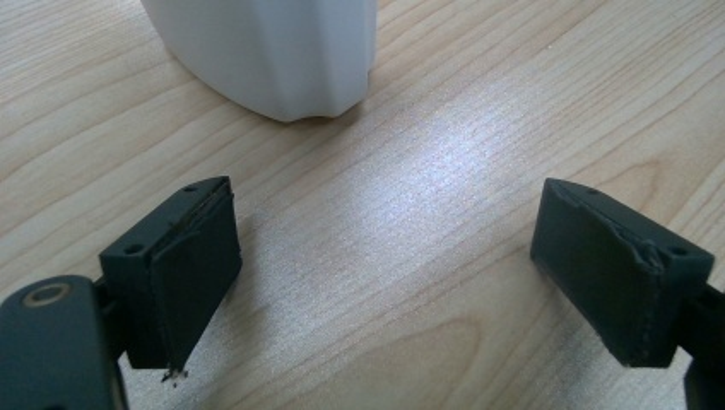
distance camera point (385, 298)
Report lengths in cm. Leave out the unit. 9.8
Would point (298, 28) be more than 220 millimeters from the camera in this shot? No.
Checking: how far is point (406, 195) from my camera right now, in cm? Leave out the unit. 11.0
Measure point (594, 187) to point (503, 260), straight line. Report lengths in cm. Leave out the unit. 3.9
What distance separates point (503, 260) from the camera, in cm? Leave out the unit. 10.3
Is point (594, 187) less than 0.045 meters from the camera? No.
